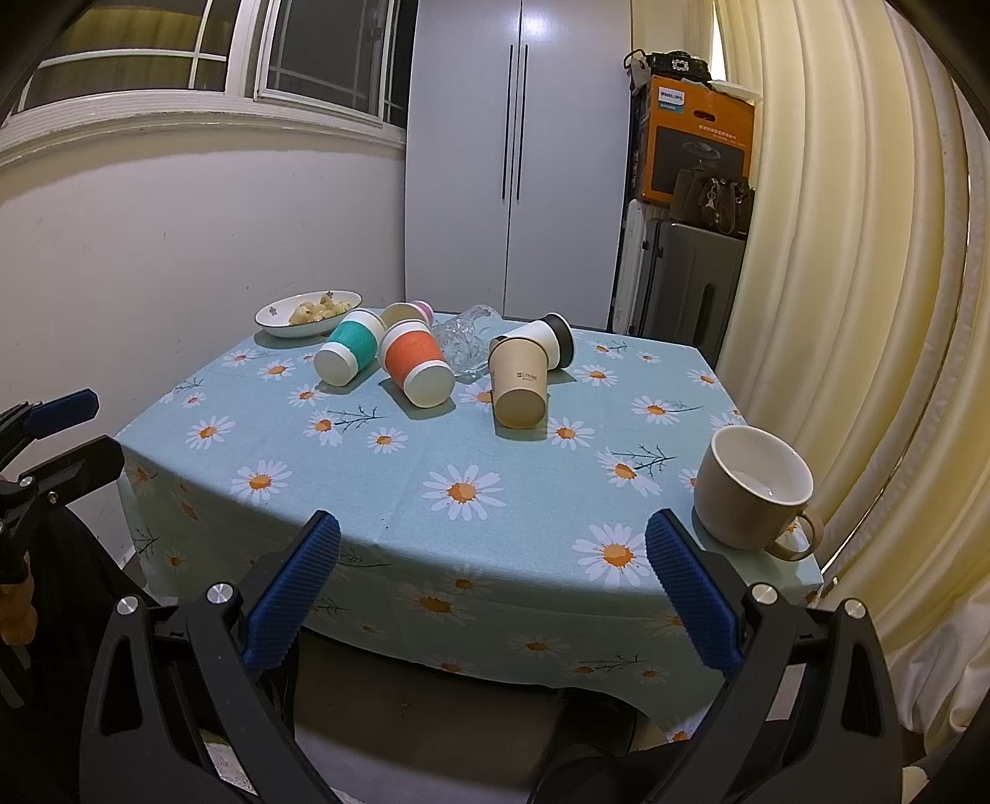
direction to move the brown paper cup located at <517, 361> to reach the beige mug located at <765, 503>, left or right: right
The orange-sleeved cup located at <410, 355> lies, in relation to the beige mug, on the left side of it in the image.
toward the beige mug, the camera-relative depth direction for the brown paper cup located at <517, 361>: closer
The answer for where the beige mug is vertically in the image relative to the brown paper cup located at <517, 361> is down.
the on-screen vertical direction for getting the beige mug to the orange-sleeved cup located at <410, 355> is up
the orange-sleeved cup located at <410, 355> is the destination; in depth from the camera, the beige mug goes farther
